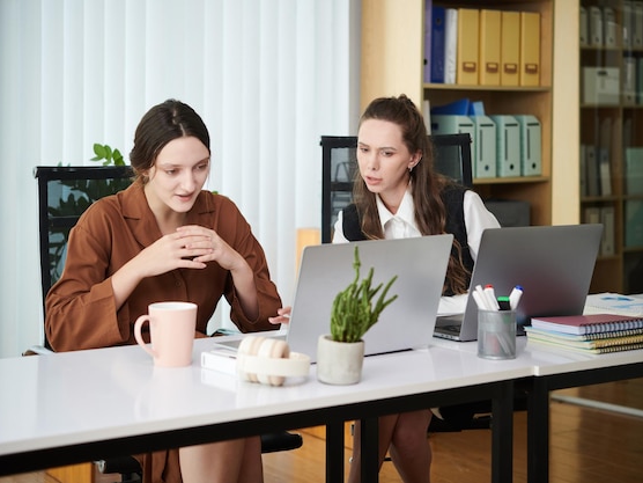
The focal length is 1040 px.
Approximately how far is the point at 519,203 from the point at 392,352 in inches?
105

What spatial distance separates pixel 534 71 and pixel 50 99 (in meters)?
2.07

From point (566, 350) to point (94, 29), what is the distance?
7.90 feet

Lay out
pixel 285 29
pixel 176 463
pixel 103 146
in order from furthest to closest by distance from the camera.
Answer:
pixel 285 29 → pixel 103 146 → pixel 176 463

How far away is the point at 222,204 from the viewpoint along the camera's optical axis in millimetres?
2532

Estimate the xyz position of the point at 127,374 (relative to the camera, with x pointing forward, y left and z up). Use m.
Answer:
(1.78, 0.33, -0.23)

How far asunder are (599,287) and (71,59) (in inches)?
94.5

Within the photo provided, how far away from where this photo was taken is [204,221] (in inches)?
97.1

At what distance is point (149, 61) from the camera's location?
394cm

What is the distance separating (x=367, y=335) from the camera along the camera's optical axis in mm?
1917

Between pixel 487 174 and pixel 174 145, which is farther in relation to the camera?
pixel 487 174

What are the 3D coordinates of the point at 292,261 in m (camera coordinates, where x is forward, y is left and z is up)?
(4.36, 0.12, -0.08)

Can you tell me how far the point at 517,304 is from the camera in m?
2.03

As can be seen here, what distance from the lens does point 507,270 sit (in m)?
2.05

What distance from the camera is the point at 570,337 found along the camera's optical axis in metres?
2.03

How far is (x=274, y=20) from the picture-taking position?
4242 millimetres

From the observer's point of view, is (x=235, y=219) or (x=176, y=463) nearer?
(x=176, y=463)

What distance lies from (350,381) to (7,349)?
2310 millimetres

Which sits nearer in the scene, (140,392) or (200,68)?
(140,392)

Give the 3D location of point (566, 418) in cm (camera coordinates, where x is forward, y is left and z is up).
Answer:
(435, -102, -74)

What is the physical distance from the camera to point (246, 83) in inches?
165

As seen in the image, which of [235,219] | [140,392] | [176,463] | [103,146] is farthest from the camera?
[103,146]

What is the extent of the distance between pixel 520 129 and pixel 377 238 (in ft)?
6.64
